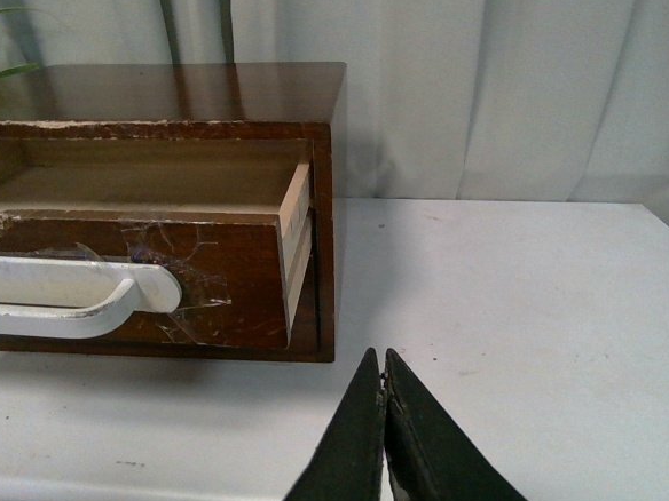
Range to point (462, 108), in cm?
58.6 cm or so.

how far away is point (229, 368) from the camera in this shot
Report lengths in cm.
About 39.1 cm.

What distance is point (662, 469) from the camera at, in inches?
12.2 in, roughly.

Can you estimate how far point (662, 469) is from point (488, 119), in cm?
That's roughly 43.1 cm.

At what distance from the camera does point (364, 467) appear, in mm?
About 66 mm from the camera.

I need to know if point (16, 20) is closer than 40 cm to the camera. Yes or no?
no

